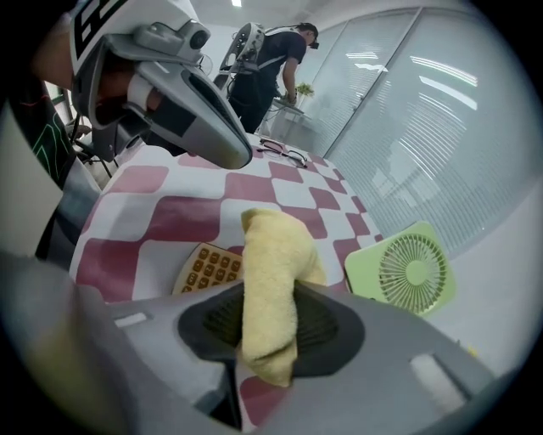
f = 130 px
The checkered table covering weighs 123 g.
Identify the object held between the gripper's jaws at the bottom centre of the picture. It is a piece of soft yellow cloth.
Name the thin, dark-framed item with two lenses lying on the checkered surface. A pair of glasses
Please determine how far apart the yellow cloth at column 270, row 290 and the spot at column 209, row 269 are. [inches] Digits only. 2.7
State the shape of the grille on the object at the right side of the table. Round
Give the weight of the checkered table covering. 123 g
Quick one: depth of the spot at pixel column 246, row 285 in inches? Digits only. 3.4
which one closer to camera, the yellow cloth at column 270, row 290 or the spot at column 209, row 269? yellow cloth
